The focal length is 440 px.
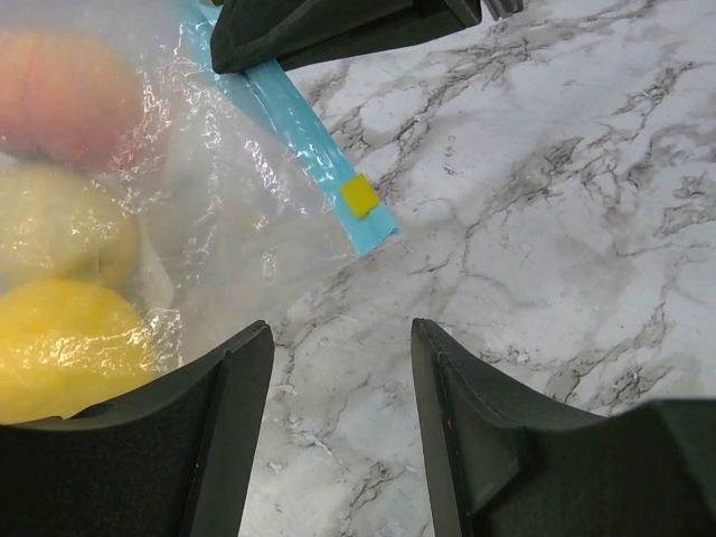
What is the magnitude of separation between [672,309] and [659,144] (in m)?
0.144

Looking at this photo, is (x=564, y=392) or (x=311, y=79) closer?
(x=564, y=392)

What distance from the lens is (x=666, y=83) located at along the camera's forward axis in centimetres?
36.6

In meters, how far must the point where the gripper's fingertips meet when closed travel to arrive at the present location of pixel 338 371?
0.118

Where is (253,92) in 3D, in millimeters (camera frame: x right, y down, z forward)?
(-39, -65, 155)

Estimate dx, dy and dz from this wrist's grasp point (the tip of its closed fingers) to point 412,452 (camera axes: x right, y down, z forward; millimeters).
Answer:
(34, 77, 85)

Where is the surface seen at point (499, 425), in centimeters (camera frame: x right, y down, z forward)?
(1.9, 2.1, 6.0)

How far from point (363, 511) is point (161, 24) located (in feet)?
0.772

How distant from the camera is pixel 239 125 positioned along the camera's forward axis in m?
0.160

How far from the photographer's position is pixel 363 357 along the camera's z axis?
0.865ft

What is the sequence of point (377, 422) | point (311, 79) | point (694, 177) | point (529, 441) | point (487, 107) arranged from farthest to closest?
1. point (311, 79)
2. point (487, 107)
3. point (694, 177)
4. point (377, 422)
5. point (529, 441)

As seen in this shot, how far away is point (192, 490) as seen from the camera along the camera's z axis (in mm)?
78

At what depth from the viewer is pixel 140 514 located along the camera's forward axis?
0.064m

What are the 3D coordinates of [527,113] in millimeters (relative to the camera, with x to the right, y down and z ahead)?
(137, -133, 360)

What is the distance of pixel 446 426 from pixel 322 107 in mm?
344

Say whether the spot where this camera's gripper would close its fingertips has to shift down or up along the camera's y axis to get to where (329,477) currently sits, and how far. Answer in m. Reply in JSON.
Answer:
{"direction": "down", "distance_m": 0.089}

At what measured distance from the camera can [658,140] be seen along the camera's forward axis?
33.4 centimetres

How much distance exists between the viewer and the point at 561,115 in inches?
14.02

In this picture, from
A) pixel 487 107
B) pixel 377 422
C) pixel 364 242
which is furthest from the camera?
pixel 487 107

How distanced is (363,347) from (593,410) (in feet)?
0.436

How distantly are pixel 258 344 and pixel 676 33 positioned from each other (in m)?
0.485

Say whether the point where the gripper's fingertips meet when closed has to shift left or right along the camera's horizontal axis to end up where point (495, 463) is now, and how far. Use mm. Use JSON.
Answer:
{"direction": "right", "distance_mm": 26}

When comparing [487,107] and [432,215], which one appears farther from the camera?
[487,107]

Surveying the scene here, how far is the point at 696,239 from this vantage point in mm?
287

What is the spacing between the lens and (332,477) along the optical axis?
0.758 ft

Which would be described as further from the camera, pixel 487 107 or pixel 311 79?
pixel 311 79
